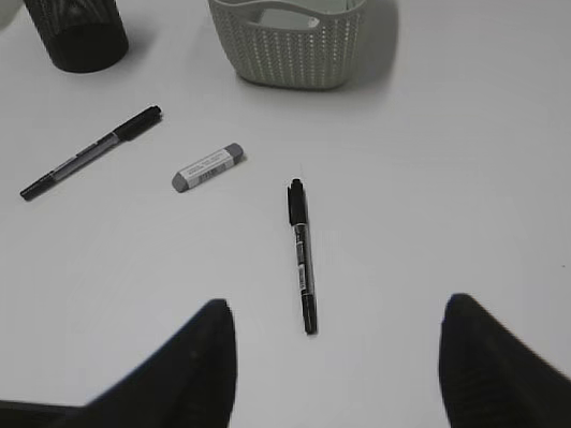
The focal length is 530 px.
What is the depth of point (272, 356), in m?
0.354
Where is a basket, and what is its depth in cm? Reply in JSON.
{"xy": [291, 39], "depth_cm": 46.9}
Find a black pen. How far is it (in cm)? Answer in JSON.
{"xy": [302, 254], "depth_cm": 39.6}
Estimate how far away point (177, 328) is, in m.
0.365
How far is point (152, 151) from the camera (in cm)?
46.9
